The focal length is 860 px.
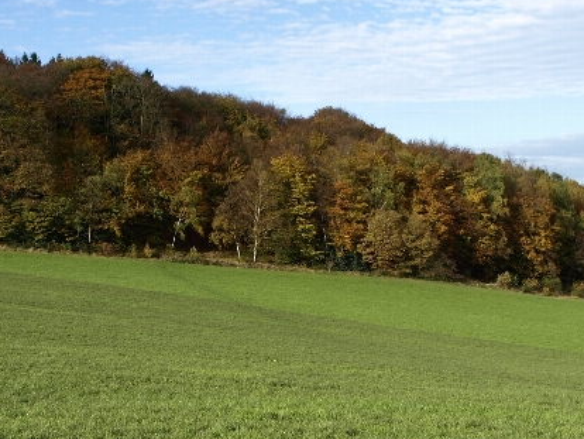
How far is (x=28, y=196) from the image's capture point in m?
68.0

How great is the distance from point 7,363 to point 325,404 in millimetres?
7109

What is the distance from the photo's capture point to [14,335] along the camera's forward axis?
24198 mm

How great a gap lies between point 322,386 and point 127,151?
61759mm

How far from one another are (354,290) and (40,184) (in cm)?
2599

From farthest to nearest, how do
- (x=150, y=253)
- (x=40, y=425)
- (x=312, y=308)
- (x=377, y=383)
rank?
(x=150, y=253) → (x=312, y=308) → (x=377, y=383) → (x=40, y=425)

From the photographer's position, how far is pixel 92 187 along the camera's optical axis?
223 ft

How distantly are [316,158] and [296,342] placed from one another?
155 feet

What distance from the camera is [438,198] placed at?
245ft

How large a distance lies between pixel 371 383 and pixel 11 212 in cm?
5291

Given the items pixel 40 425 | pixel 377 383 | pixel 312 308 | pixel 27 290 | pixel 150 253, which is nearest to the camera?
pixel 40 425

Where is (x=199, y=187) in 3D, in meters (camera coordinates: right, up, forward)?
(-7.44, 2.58, 71.47)

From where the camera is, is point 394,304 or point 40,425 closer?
point 40,425

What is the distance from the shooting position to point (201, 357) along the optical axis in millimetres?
22205

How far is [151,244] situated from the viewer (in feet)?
231

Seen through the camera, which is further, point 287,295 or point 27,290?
point 287,295

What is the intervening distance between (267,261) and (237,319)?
109ft

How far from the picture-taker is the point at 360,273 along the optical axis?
6996 centimetres

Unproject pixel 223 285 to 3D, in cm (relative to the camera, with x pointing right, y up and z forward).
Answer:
(-430, -427, 5546)

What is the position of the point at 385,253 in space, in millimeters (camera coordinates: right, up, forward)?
(7692, -2793, 69934)

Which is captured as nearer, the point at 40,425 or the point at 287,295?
the point at 40,425

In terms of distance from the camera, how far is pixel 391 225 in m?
70.3

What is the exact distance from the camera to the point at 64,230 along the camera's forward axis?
2668 inches
